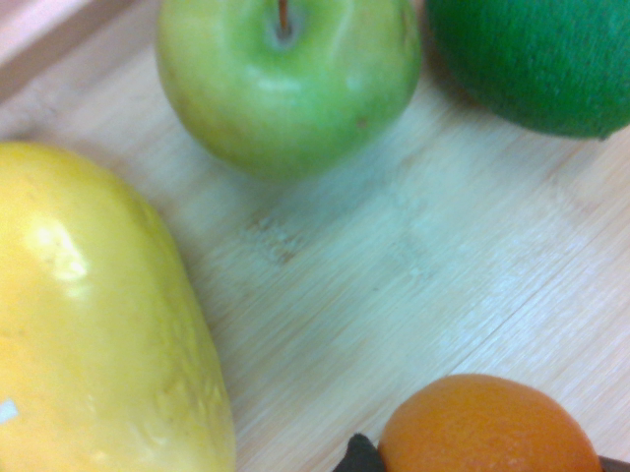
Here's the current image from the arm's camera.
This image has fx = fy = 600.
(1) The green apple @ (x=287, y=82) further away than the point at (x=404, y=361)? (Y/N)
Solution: N
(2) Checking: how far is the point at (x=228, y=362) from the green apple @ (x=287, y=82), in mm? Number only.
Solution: 99
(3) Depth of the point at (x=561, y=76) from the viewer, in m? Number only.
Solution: 0.155
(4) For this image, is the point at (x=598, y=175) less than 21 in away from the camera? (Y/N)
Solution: Y
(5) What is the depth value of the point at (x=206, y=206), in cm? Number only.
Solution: 19.4
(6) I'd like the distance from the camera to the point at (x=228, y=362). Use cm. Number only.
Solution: 19.7
